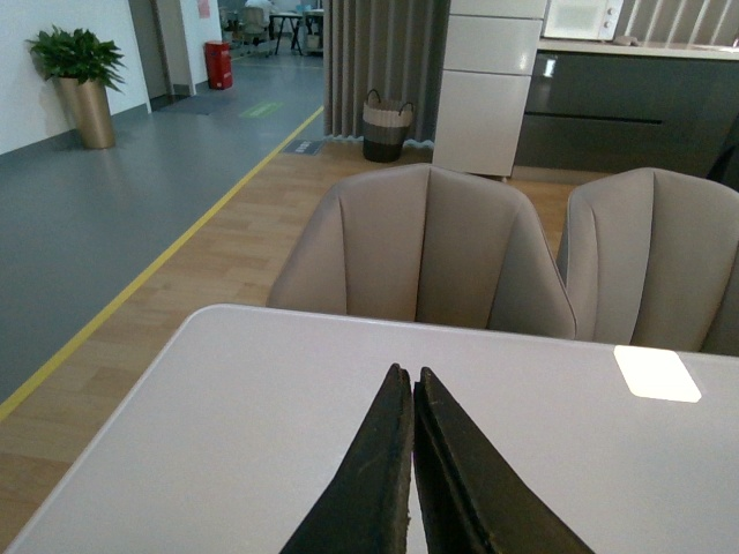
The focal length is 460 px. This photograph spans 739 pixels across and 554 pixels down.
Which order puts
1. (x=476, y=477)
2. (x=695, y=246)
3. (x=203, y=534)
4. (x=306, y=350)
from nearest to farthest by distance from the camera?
(x=476, y=477), (x=203, y=534), (x=306, y=350), (x=695, y=246)

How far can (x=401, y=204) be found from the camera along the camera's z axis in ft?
2.373

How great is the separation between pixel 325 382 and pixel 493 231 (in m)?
0.347

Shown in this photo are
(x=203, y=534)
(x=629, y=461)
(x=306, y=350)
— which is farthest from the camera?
(x=306, y=350)

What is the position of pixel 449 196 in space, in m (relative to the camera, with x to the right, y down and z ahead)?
(0.125, -0.135, 0.717)

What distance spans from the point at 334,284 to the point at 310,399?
0.242 metres

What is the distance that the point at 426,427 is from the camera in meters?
0.079

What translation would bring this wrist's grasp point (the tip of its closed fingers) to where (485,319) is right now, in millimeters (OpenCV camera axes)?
(186, 38, 670)

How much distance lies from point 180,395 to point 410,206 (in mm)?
425

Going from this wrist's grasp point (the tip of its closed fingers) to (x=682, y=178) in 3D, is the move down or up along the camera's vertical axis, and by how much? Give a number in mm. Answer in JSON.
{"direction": "up", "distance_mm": 196}

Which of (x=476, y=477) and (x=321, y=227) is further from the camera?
(x=321, y=227)

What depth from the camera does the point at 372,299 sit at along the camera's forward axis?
0.778 meters

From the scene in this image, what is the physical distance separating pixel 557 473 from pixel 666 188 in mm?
532

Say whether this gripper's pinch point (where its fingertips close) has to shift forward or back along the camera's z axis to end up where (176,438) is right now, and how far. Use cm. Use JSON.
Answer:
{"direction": "forward", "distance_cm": 40.3}

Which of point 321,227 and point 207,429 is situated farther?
point 321,227

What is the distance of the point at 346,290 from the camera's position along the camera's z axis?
76.7 cm

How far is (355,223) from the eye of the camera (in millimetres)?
726

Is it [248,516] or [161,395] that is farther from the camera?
[161,395]

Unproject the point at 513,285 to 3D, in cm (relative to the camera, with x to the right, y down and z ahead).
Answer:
(22.7, 0.3, 72.5)

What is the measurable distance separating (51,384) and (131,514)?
1390 mm

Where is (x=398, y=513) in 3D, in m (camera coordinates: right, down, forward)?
(0.004, 0.030, 0.060)

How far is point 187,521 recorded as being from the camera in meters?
0.426

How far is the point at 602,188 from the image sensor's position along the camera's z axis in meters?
0.752

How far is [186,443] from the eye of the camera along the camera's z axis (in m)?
0.499

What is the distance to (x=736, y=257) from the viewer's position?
75.8 cm

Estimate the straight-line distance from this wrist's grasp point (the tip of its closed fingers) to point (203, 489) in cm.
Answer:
43.1

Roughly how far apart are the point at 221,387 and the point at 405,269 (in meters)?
0.341
